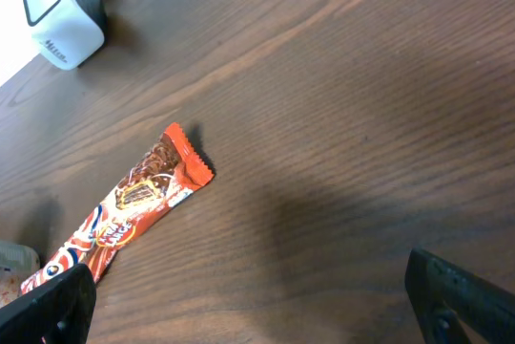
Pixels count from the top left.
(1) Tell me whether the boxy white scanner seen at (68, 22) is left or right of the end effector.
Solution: Left.
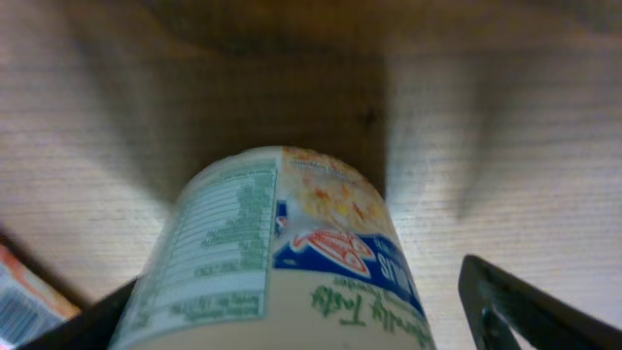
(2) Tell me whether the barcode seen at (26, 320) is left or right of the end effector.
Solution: Left.
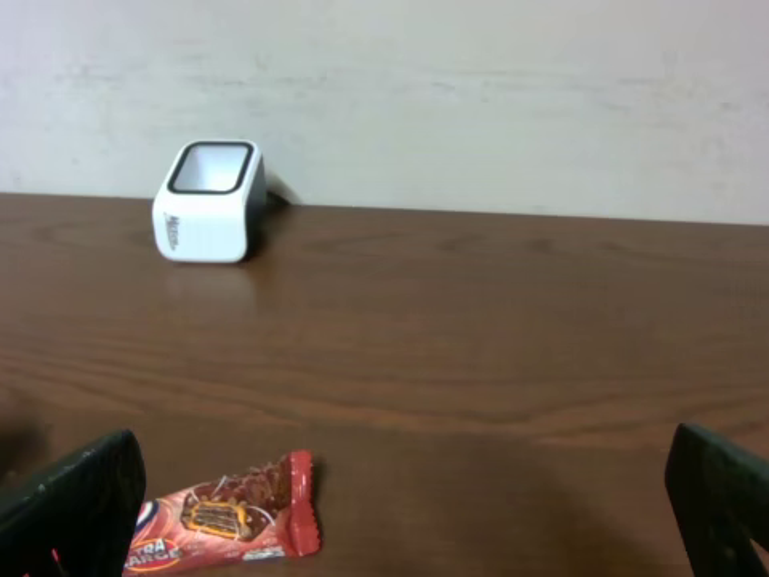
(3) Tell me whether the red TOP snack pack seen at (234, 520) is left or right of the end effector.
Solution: Left.
